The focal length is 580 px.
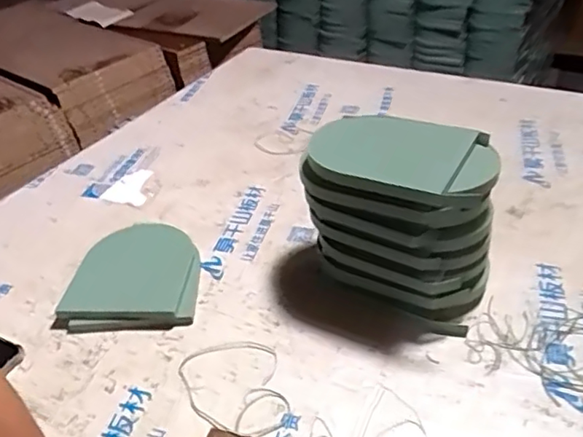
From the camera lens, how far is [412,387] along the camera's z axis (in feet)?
1.964

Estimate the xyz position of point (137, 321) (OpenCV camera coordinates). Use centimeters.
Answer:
(-18.6, 12.4, 69.5)

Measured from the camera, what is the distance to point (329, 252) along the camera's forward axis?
0.700m

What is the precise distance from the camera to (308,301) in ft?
2.321

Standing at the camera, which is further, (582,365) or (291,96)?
(291,96)

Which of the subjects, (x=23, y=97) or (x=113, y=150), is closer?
(x=113, y=150)

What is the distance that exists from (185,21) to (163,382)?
1335 millimetres

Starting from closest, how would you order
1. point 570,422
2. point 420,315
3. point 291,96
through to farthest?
point 570,422, point 420,315, point 291,96

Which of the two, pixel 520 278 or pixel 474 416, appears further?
pixel 520 278

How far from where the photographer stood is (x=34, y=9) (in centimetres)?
188.6

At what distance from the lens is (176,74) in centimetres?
164.8

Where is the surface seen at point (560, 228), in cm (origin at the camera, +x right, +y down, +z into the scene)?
(36.3, 1.3, 77.7)

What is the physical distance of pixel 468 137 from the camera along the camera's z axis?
66.3 cm

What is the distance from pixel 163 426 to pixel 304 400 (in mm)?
145

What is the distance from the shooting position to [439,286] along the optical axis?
0.632 metres

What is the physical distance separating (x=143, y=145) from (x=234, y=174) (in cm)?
20.8

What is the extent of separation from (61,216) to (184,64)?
85.7 cm

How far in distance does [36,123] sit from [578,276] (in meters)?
1.235

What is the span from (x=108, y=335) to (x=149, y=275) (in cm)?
9.0

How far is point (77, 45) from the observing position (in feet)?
5.902

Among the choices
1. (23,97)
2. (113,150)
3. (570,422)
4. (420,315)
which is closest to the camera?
(570,422)

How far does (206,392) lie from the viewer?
61.2 cm

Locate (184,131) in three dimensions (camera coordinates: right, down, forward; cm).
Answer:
(-20.7, -16.9, 111.9)
